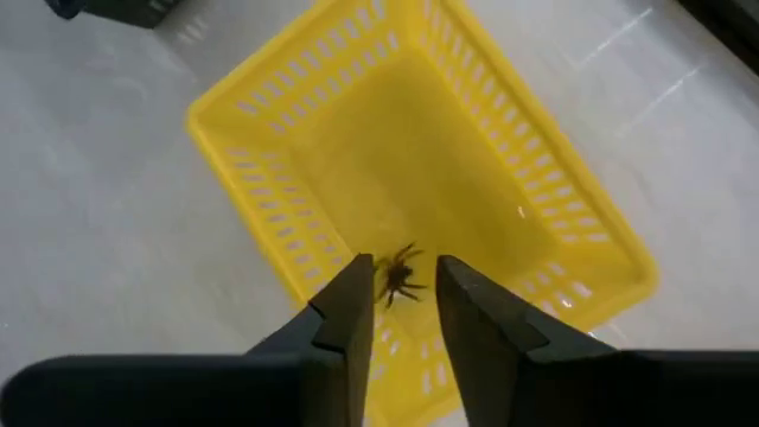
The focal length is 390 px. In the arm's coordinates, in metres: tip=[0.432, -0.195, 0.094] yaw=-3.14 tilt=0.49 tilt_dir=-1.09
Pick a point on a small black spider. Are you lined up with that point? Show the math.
Small black spider: pixel (397, 279)
Where the gripper would land: (441, 261)
Gap right in the image ≈ -0.022 m
Gap up in the image ≈ -0.008 m
Image right, in the arm's axes = (cos(yaw), sin(yaw)) = (cos(-3.14), sin(-3.14)) = (-1.000, -0.002)
Image up, in the arm's axes = (-sin(yaw), cos(yaw)) = (0.002, -1.000)
Move = gap right × image right + gap up × image up = -0.022 × (-1.000, -0.002) + (-0.008) × (0.002, -1.000) = (0.022, 0.008) m
Goal = tip + move = (0.432, -0.195) + (0.022, 0.008) = (0.454, -0.187) m
Length of the move = √(0.022² + 0.008²) = 0.023 m
Lined up (within 0.02 m)? 0.023 ≥ 0.02, so no
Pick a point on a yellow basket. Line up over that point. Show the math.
Yellow basket: pixel (238, 108)
Where the gripper would land: (441, 261)
Gap right in the image ≈ -0.081 m
Gap up in the image ≈ 0.067 m
Image right, in the arm's axes = (cos(yaw), sin(yaw)) = (cos(-3.14), sin(-3.14)) = (-1.000, -0.002)
Image up, in the arm's axes = (-sin(yaw), cos(yaw)) = (0.002, -1.000)
Move = gap right × image right + gap up × image up = -0.081 × (-1.000, -0.002) + 0.067 × (0.002, -1.000) = (0.081, -0.067) m
Goal = tip + move = (0.432, -0.195) + (0.081, -0.067) = (0.513, -0.262) m
Length of the move = √(0.081² + (-0.067)²) = 0.105 m
Lined up already (within 0.02 m)? 0.105 ≥ 0.02, so no
